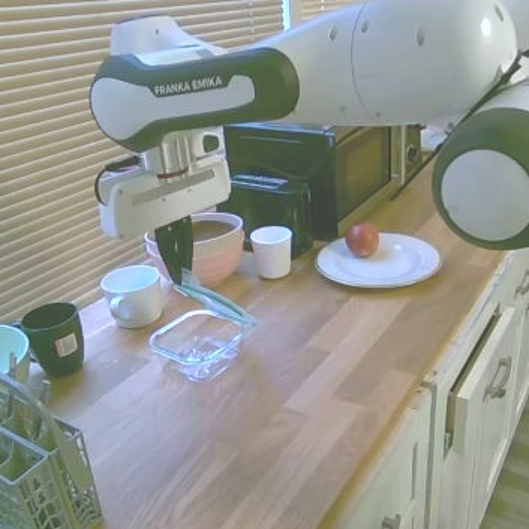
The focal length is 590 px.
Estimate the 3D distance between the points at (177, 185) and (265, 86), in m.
0.316
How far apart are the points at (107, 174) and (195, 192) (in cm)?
13.1
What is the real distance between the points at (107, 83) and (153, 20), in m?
0.134
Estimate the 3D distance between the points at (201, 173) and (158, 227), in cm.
9.6
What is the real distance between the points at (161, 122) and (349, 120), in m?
0.187
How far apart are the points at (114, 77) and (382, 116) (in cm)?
27.0
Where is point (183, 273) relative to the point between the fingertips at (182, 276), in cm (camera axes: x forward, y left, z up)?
-1.3, -0.5, 0.4
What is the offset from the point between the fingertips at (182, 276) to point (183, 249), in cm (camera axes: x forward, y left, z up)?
-2.5, -0.7, 3.8
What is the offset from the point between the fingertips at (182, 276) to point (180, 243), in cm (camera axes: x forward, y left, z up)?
-2.8, -0.3, 4.7
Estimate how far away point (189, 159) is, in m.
0.768
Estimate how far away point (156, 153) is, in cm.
73.8
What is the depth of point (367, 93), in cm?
50.7
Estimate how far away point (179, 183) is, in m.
0.797
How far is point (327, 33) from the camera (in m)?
0.503
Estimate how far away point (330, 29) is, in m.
0.503
